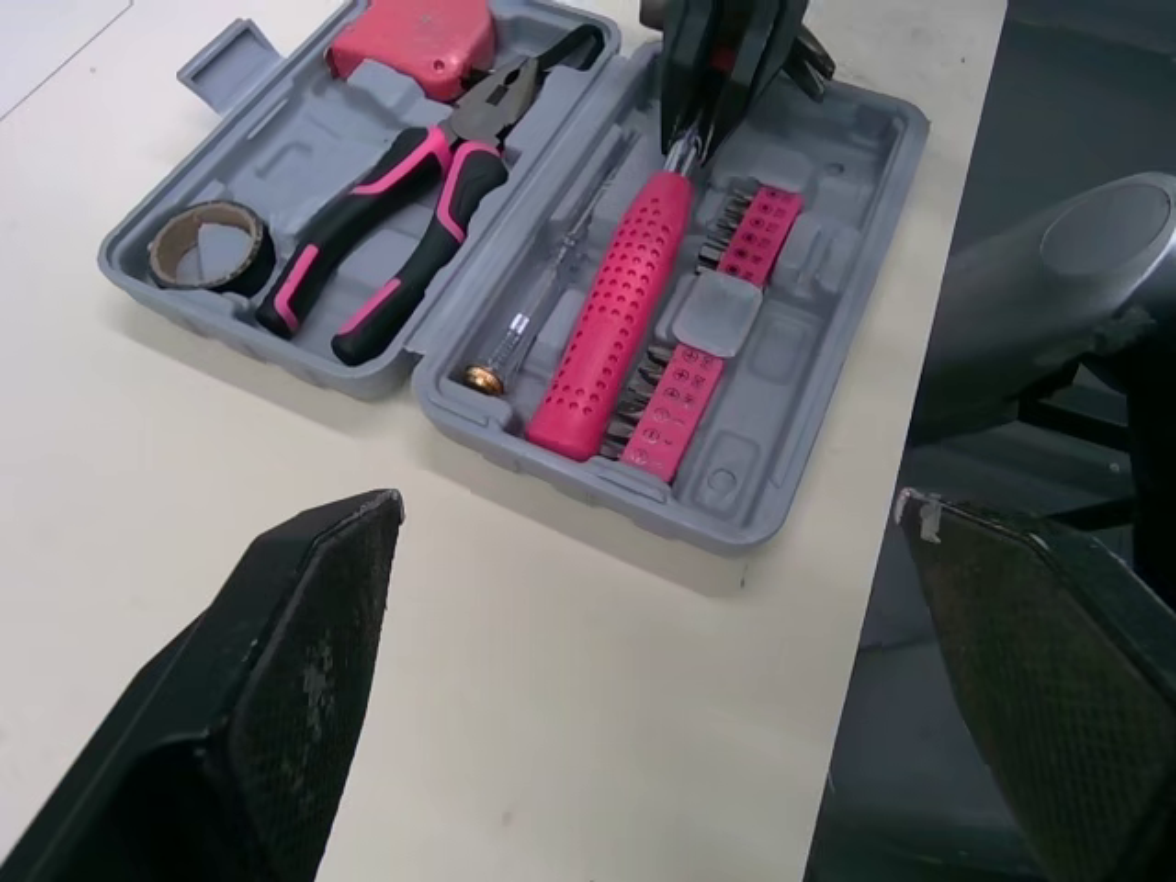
how wide the pink handle at column 570, row 423 is?
[1] 2.7 in
[2] 1.5 in
[3] 0.8 in
Answer: 3
